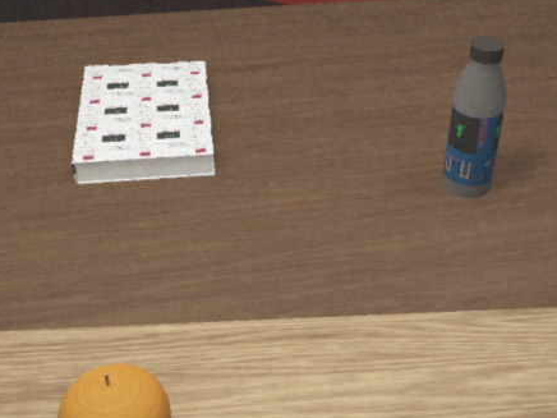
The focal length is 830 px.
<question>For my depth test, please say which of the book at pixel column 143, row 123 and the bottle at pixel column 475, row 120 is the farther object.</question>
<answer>the book</answer>
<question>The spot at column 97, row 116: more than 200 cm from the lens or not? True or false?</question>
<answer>false</answer>
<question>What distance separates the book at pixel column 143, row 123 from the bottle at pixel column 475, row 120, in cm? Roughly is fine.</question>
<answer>34 cm</answer>
